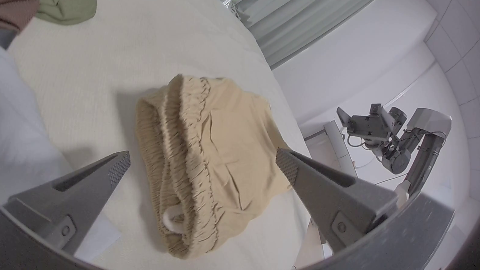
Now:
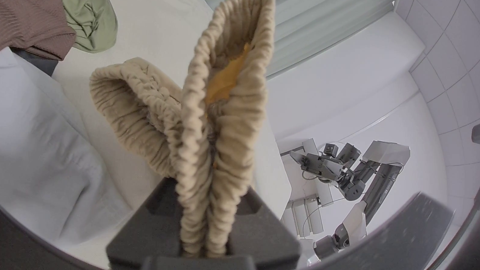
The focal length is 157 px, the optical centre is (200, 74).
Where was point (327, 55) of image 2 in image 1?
[340, 32]
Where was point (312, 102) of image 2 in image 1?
[329, 82]
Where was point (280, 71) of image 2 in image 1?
[293, 53]
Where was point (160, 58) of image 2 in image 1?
[157, 34]
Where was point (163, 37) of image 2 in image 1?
[160, 13]
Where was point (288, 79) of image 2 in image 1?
[302, 61]
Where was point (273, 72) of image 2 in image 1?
[286, 55]
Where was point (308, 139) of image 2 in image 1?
[329, 122]
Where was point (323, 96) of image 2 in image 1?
[341, 75]
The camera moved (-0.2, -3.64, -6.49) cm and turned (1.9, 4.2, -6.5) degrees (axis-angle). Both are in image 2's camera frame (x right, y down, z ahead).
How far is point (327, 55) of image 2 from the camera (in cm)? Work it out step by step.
In image 1: (340, 32)
Lens distortion: too large to triangulate
Estimated depth ≈ 187.4 cm
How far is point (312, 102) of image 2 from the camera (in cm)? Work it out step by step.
In image 1: (329, 82)
Lens distortion: too large to triangulate
Estimated depth ≈ 195.7 cm
